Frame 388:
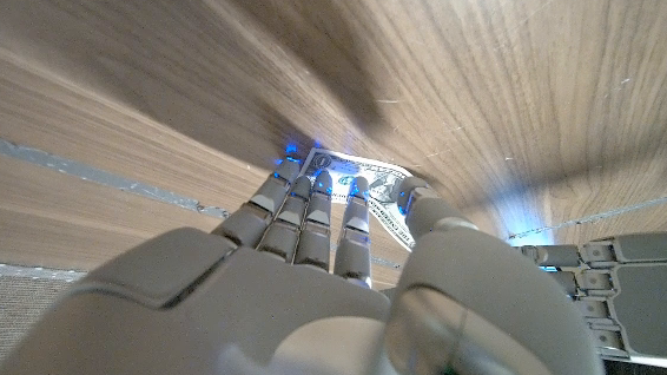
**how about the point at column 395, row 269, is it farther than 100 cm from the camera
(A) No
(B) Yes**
A

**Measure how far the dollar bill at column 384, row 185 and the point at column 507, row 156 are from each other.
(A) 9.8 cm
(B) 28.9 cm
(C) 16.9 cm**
A

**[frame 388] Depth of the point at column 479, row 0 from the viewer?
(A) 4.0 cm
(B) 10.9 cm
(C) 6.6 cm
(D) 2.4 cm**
B

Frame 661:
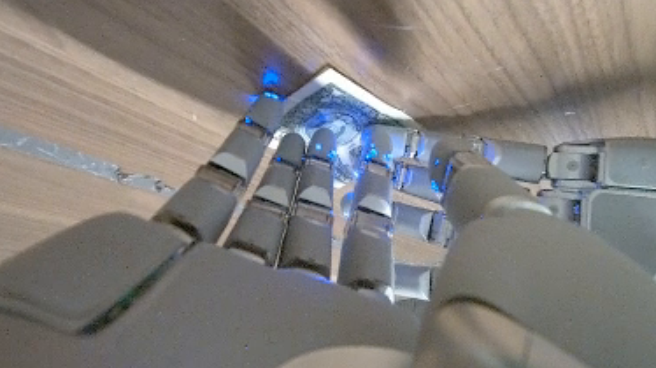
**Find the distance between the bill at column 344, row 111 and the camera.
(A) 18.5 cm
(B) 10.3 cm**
A

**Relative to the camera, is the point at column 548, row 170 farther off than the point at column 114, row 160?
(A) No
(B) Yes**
A

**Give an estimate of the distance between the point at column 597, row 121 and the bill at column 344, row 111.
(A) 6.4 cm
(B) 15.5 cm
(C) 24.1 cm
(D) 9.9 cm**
B

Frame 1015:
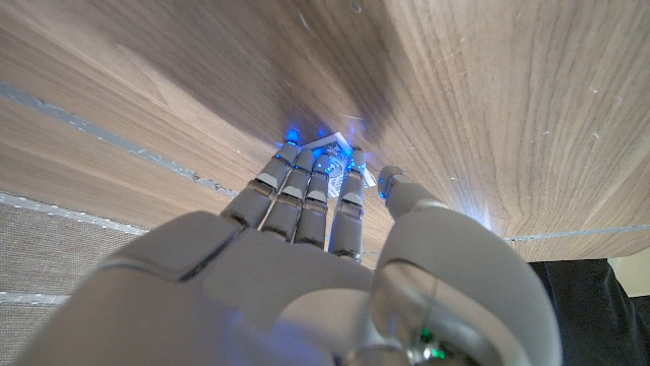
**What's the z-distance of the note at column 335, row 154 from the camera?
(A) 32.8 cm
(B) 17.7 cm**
B

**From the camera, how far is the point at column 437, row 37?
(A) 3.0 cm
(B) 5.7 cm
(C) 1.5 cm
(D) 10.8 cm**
D

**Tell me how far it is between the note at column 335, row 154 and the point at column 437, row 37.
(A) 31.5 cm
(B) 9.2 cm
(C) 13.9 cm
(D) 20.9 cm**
B

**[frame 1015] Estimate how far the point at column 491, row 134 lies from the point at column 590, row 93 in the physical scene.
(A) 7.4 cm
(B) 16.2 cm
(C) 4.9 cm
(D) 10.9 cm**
C

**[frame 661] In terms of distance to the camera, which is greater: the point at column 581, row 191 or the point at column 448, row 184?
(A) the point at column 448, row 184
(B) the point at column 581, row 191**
B

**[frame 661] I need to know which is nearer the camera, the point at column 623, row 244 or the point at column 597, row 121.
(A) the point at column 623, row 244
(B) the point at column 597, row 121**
A

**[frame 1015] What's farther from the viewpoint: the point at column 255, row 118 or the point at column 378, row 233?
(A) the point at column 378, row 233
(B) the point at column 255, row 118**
A

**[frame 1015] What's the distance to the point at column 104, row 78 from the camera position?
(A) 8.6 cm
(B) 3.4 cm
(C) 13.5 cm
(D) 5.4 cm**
C

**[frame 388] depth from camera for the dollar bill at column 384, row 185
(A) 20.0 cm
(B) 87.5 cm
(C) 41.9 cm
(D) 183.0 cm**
A

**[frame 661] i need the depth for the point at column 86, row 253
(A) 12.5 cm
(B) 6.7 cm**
B

